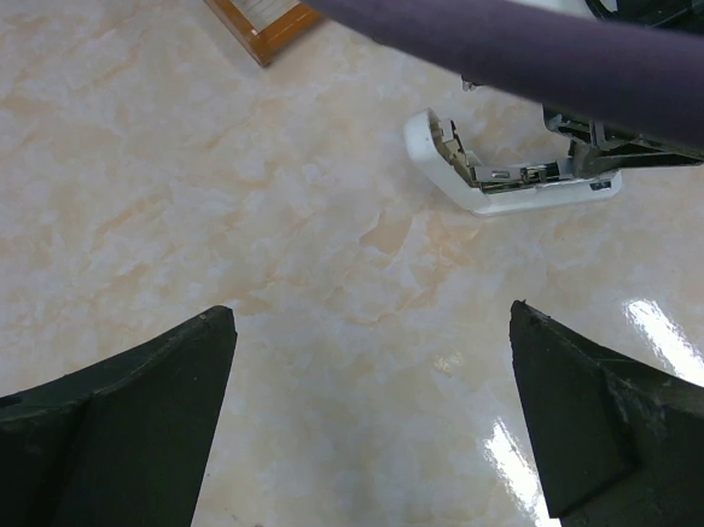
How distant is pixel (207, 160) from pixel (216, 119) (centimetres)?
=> 3.8
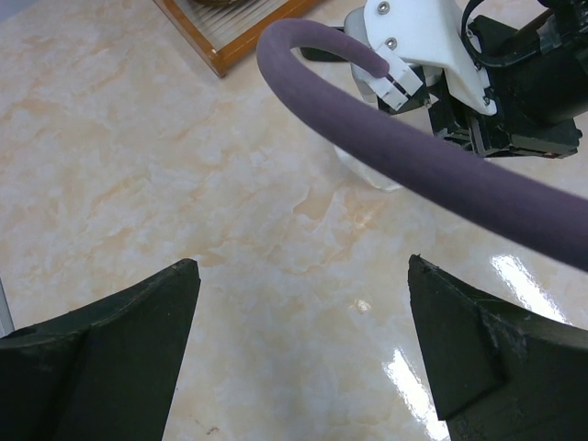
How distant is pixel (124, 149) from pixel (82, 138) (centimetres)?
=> 6.0
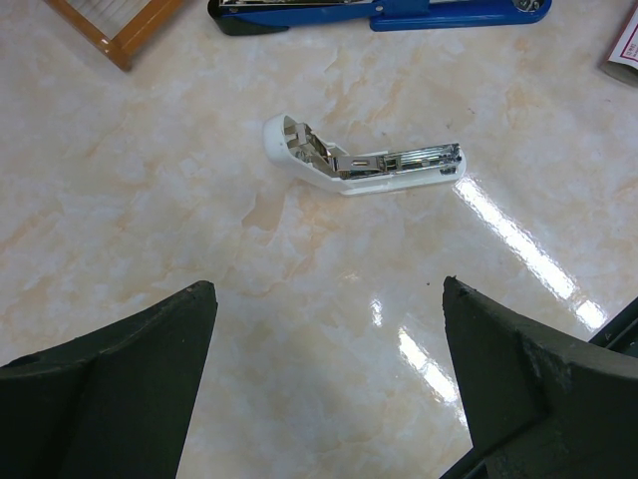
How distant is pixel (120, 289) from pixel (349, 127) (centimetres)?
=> 23.7
